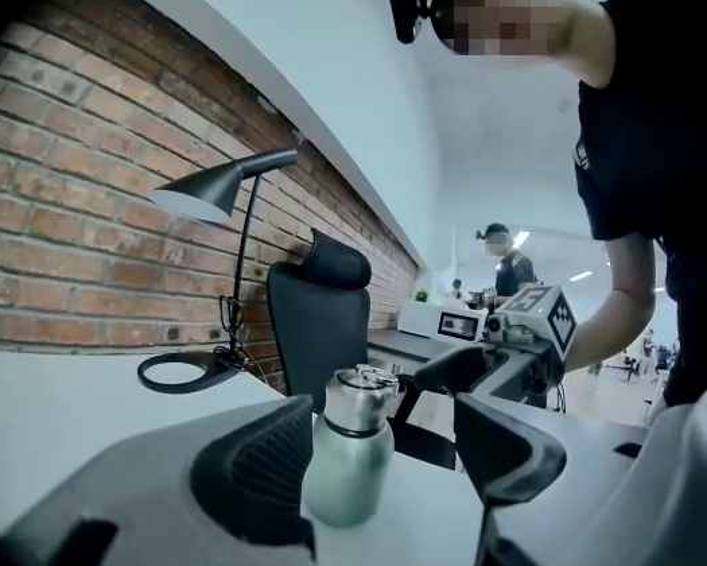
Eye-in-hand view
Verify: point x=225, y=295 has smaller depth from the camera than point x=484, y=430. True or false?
false
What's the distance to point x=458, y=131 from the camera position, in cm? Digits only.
194.8
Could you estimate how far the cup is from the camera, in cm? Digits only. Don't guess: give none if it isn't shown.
12.4
